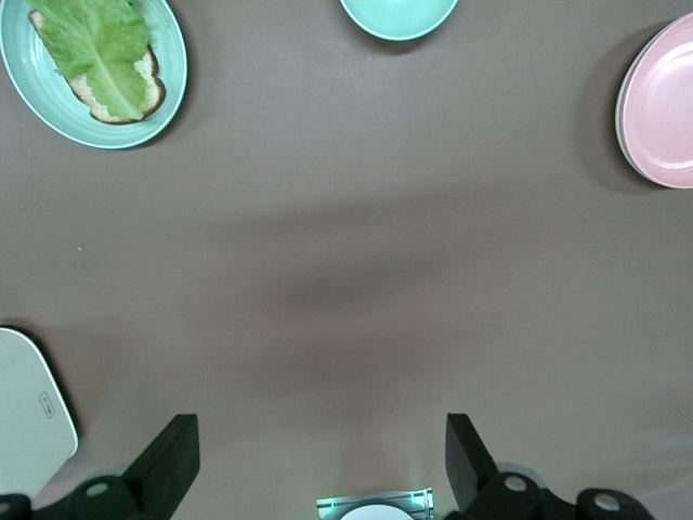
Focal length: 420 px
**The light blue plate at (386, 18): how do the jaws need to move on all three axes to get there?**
Right: 0.050 m, then up: 0.306 m, then forward: 0.323 m.

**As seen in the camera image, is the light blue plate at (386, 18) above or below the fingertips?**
Above.

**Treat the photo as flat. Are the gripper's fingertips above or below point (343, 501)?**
Above.

